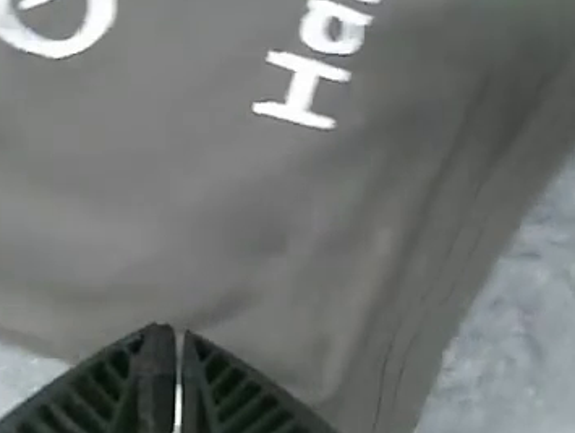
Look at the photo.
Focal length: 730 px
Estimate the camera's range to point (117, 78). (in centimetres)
19.3 cm

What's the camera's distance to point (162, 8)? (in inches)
7.4 in

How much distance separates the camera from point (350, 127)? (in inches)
8.1 in

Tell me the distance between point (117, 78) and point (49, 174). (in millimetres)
34 mm

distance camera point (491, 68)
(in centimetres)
20.5 cm

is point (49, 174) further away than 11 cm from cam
yes

